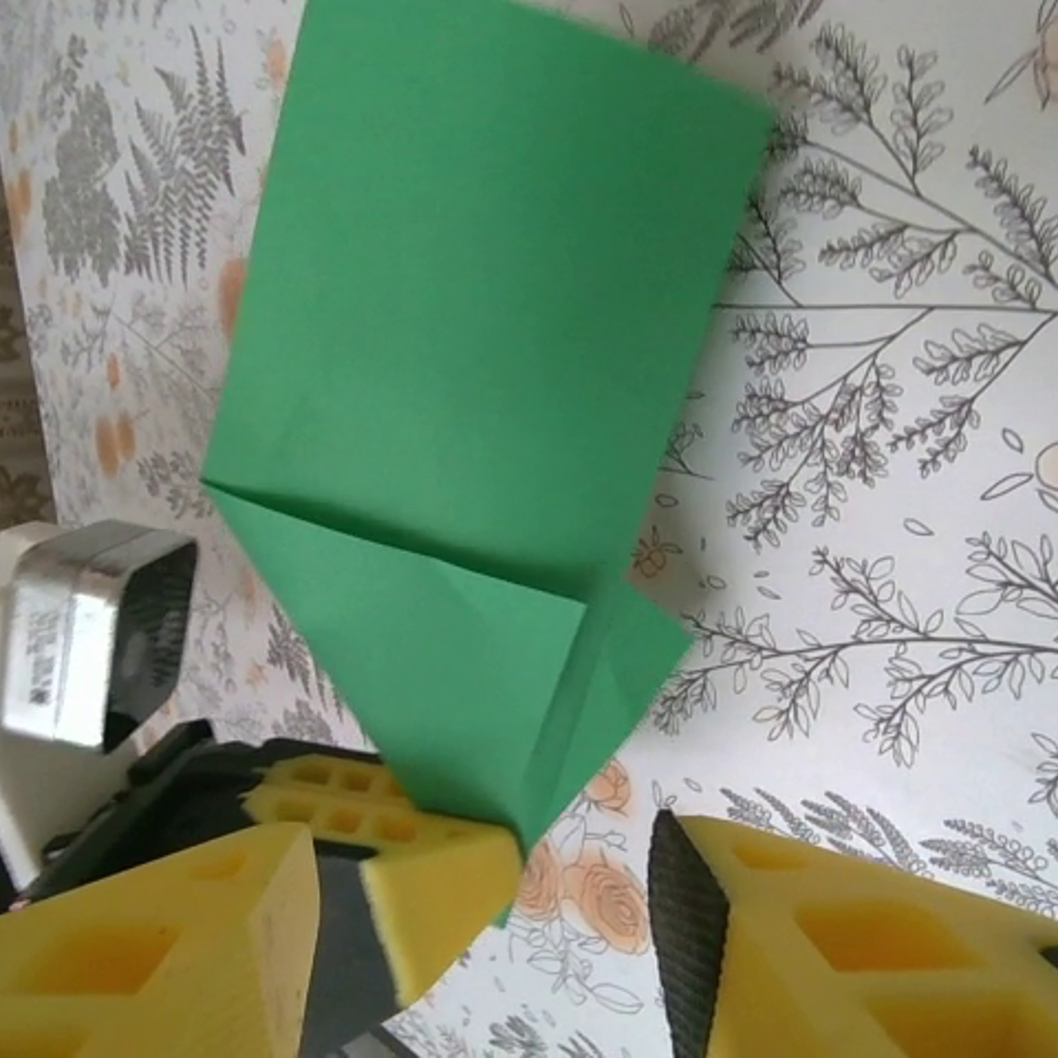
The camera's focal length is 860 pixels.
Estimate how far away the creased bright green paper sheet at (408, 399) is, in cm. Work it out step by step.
Real span ≈ 8.8 cm
Opposite edges: (232, 361), (660, 455)
Span in pixels = √((660 - 232)² + (455 - 361)²) = 438 px
Distance from the camera = focal length × real span / span in pixels = 860 × 8.8 / 438 = 17.3 cm
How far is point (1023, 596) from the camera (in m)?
0.157
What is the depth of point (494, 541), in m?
0.174
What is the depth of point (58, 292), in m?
0.565
